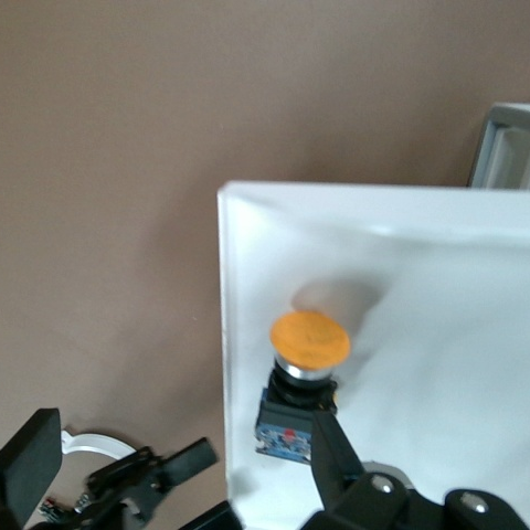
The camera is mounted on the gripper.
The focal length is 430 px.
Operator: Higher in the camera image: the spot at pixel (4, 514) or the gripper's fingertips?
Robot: The gripper's fingertips.
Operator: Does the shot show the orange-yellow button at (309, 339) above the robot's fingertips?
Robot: Yes.
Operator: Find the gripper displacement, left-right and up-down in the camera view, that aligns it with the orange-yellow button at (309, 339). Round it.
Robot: 5 centimeters right / 2 centimeters up.
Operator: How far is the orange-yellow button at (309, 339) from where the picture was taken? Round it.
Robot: About 20 centimeters.
